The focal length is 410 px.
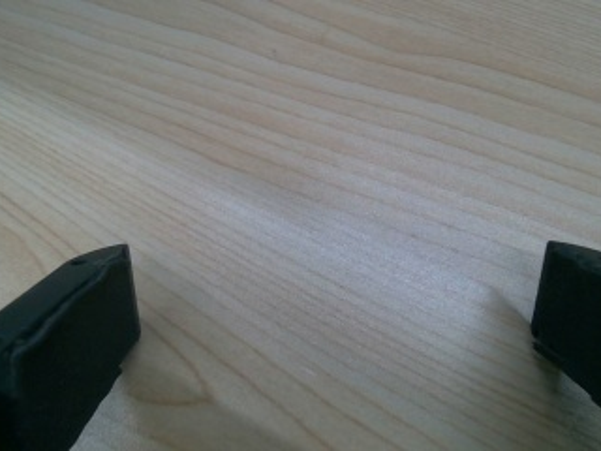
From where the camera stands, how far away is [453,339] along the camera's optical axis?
0.317 feet

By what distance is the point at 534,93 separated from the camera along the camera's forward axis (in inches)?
5.02

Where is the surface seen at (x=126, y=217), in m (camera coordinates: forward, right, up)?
(0.109, -0.047, 0.002)

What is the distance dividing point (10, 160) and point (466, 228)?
130 millimetres

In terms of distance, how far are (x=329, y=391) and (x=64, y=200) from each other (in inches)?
3.40

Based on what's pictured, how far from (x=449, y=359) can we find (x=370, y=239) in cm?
3.4

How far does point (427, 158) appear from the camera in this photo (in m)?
0.117

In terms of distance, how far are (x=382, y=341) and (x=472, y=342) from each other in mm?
21

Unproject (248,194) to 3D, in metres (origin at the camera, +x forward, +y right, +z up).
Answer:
(0.112, -0.014, 0.009)

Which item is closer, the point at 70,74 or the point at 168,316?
the point at 168,316

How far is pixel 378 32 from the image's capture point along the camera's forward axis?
0.139 metres

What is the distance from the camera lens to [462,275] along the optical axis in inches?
4.06

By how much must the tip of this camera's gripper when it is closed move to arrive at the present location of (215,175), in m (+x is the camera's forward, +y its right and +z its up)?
(0.002, -0.032, 0.020)

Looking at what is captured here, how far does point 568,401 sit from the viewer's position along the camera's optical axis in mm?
83

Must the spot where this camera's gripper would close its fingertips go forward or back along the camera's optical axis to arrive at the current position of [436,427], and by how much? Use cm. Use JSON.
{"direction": "back", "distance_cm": 2.4}

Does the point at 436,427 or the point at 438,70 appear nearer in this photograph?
the point at 436,427

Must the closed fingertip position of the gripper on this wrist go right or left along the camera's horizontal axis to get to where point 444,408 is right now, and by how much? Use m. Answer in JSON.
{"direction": "right", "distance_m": 0.024}

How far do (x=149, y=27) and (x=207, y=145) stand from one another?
0.057 metres

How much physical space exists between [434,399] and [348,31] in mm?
117

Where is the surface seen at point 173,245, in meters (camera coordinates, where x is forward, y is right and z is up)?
(0.106, -0.033, -0.005)

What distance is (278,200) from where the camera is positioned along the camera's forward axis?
112 mm

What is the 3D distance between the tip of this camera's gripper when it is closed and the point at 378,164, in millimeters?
28

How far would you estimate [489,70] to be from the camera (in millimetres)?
131

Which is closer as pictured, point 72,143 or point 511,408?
point 511,408

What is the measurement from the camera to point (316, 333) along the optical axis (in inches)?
3.83
